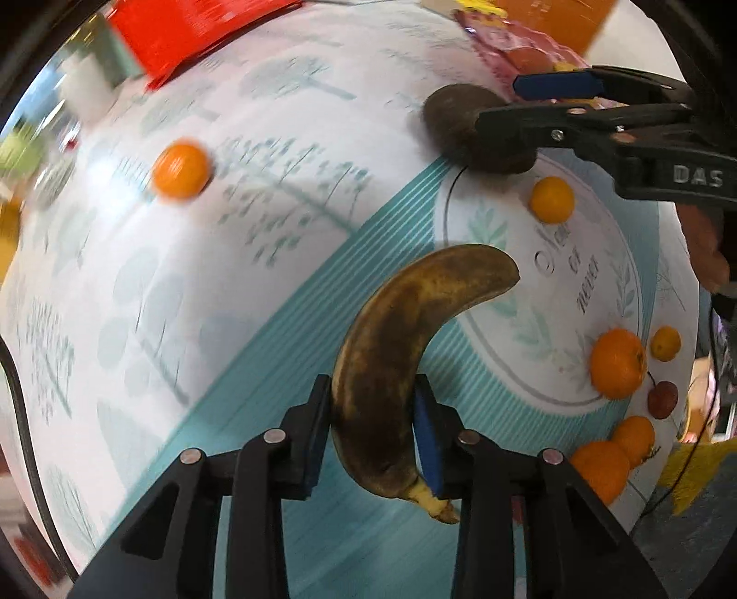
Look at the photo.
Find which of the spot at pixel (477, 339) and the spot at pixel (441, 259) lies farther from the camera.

The spot at pixel (477, 339) is the farther one.

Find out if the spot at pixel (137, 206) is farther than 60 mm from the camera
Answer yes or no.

Yes

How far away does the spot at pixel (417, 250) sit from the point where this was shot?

Approximately 150 mm.

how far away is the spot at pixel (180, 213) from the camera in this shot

Looks like 146 mm.

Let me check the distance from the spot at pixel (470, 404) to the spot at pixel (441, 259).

About 75 mm, straight-line.

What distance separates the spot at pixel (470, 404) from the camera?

Depth: 132 mm.

